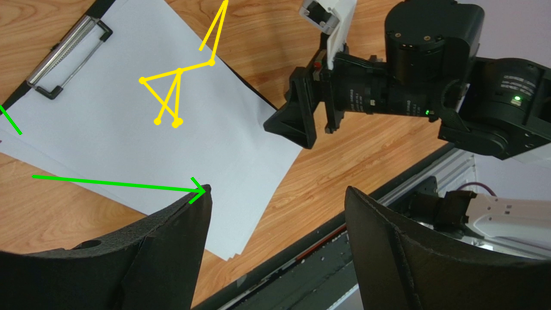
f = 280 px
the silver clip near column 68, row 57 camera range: 285 mm
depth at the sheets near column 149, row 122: 331 mm
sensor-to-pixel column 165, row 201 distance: 348 mm
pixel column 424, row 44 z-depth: 212 mm
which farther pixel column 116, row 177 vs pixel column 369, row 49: pixel column 369, row 49
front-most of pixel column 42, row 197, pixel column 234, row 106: pixel column 42, row 197
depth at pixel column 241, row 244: 411 mm
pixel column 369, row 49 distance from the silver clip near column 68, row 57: 466 mm
